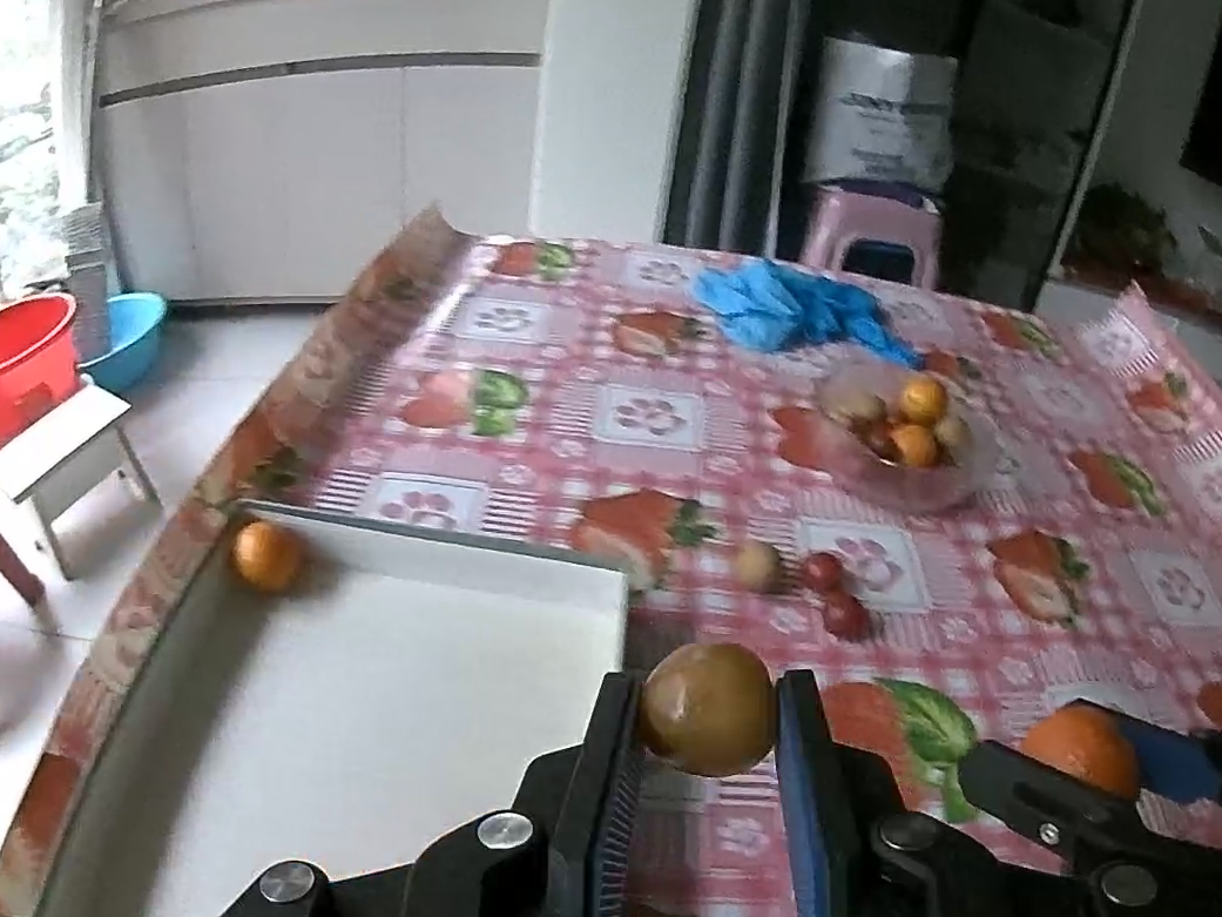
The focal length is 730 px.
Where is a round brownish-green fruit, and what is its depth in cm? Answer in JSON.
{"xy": [707, 709], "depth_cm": 10.9}
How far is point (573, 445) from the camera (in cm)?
45.6
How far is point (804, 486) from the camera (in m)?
0.46
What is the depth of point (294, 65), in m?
1.13
